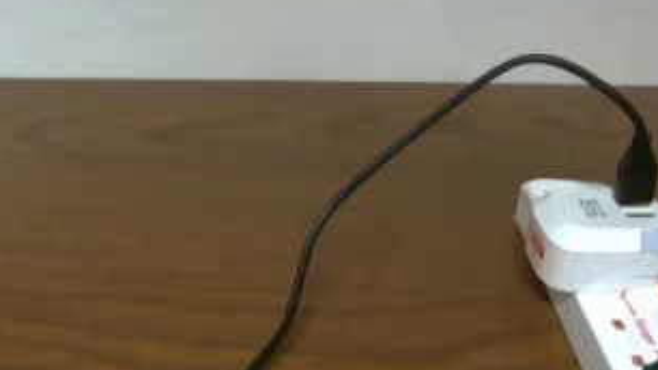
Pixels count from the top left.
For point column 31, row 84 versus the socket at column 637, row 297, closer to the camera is the socket at column 637, row 297.
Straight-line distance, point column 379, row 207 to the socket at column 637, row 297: 0.160 meters.
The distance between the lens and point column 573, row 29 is 0.606 meters.
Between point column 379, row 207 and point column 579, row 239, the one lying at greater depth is point column 379, row 207.
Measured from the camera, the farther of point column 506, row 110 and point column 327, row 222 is point column 506, row 110.
